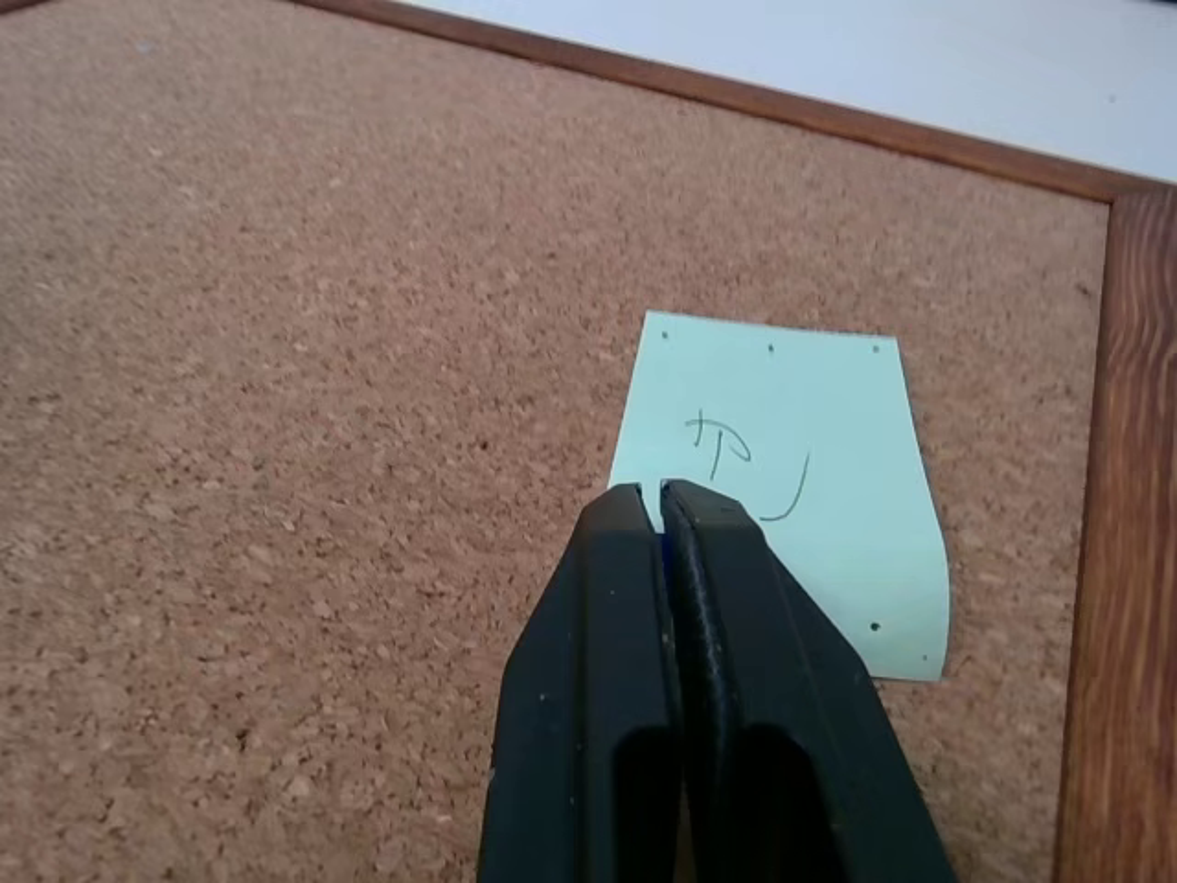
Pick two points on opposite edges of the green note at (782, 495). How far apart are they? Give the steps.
Actual size ~ 5.5 cm
Edge pixels: (610, 477), (937, 513)
Size in the image = sqrt((937 - 610)**2 + (513 - 477)**2) = 329 px
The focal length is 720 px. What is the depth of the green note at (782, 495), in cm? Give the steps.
Depth = focal length * actual size / size in the image = 720 * 5.5 / 329 = 12.0 cm
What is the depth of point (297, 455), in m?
0.123
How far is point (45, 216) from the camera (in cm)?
17.1
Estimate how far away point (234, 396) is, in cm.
13.2
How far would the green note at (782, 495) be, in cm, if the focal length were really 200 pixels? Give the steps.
Depth = focal length * actual size / size in the image = 200 * 5.5 / 329 = 3.3 cm
